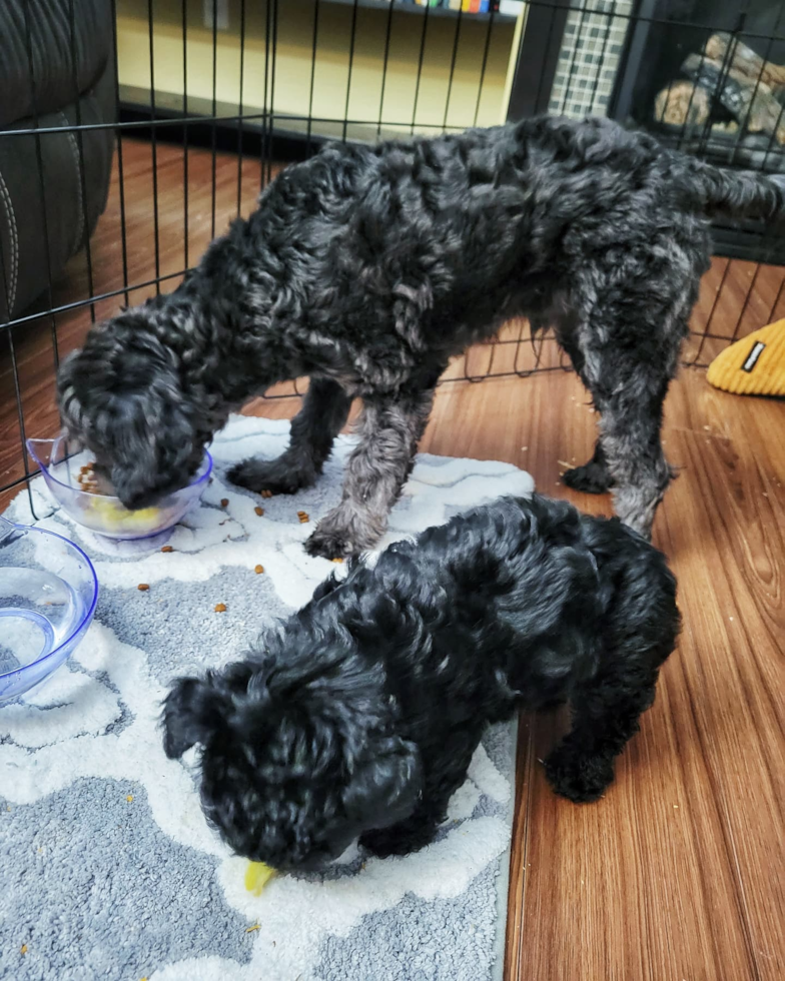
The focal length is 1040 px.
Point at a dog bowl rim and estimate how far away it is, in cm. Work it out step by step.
Location: (107, 496)
Endpoints: (31, 455), (203, 481)
Span in the image = √((203 - 31)² + (481 - 455)²) = 174 px
Actual span ≈ 13.5 cm
Depth = focal length · actual span / span in the image = 1040 · 13.5 / 174 = 80.7 cm
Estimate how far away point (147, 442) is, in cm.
70.4
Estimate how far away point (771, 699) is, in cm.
74.1
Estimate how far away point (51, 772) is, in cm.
63.1
